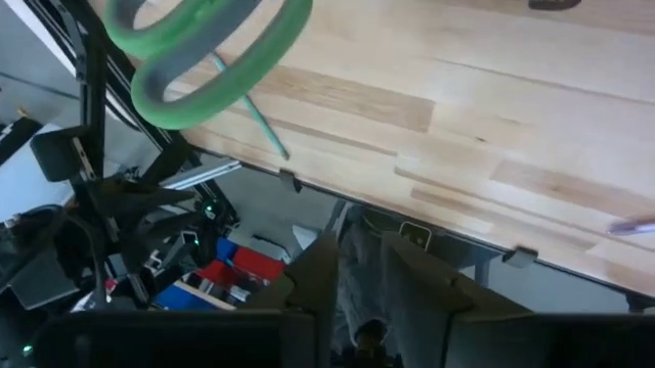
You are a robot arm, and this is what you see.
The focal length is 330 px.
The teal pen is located 0.350 m from the end effector's fingertips.
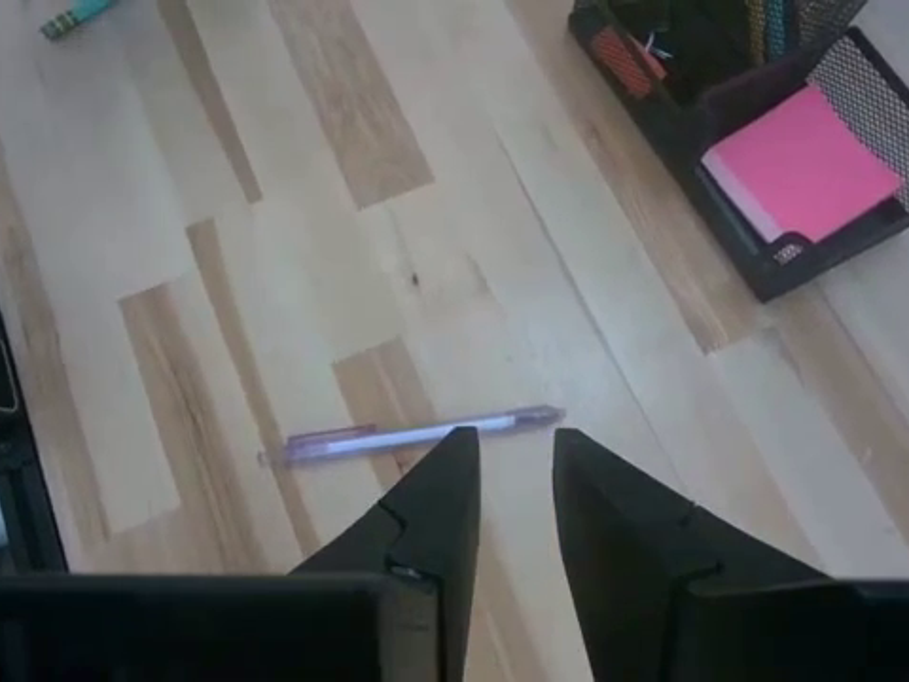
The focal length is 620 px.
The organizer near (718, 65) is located 0.321 m from the end effector's fingertips.
